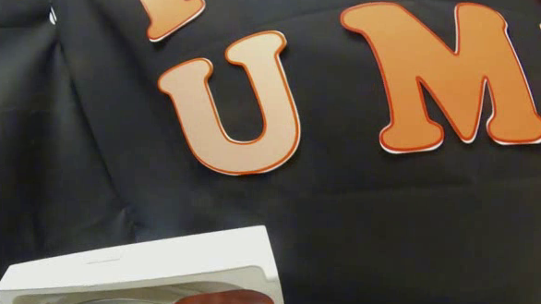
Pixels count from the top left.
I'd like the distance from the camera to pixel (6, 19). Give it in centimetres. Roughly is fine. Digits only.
64

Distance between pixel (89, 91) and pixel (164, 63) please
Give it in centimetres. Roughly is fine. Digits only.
32

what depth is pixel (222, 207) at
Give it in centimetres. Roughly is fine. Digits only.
72

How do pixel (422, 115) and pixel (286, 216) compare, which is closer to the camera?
pixel (422, 115)

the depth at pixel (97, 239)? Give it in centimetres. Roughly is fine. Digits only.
71

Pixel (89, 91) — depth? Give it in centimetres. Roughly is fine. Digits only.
80

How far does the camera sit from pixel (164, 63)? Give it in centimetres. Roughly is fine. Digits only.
69

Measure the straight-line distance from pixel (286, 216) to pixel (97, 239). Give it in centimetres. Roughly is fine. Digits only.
55

